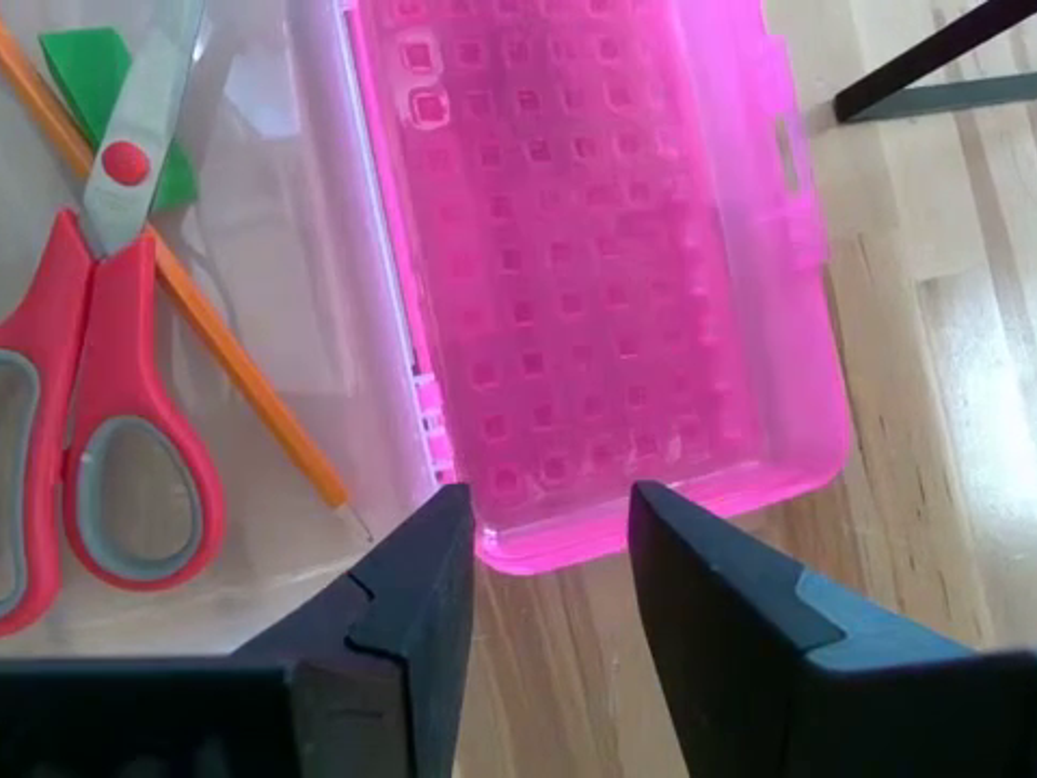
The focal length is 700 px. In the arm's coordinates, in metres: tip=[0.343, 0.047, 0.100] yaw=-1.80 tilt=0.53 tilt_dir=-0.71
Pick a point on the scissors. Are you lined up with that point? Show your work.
Scissors: pixel (76, 338)
Where the gripper would land: (431, 489)
Gap right in the picture: about -0.093 m
Gap up in the picture: about 0.037 m
Picture right, in the arm's axes = (cos(yaw), sin(yaw)) = (cos(-1.80), sin(-1.80)) = (-0.227, -0.974)
Picture up, in the arm's axes = (-sin(yaw), cos(yaw)) = (0.974, -0.227)
Move = gap right * picture right + gap up * picture up = -0.093 * (-0.227, -0.974) + 0.037 * (0.974, -0.227) = (0.057, 0.082) m
New position = tip + move = (0.343, 0.047) + (0.057, 0.082) = (0.400, 0.129) m
Distance to move = sqrt(0.057^2 + 0.082^2) = 0.100 m
Lined up (within 0.02 m)? 0.100 >= 0.02, so no
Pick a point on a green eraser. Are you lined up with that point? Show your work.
Green eraser: pixel (85, 52)
Where the gripper would land: (431, 489)
Gap right in the picture: about -0.099 m
Gap up in the picture: about 0.115 m
Picture right, in the arm's axes = (cos(yaw), sin(yaw)) = (cos(-1.80), sin(-1.80)) = (-0.227, -0.974)
Picture up, in the arm's axes = (-sin(yaw), cos(yaw)) = (0.974, -0.227)
Move = gap right * picture right + gap up * picture up = -0.099 * (-0.227, -0.974) + 0.115 * (0.974, -0.227) = (0.134, 0.070) m
New position = tip + move = (0.343, 0.047) + (0.134, 0.070) = (0.477, 0.117) m
Distance to move = sqrt(0.134^2 + 0.070^2) = 0.151 m
Lined up (within 0.02 m)? 0.151 >= 0.02, so no
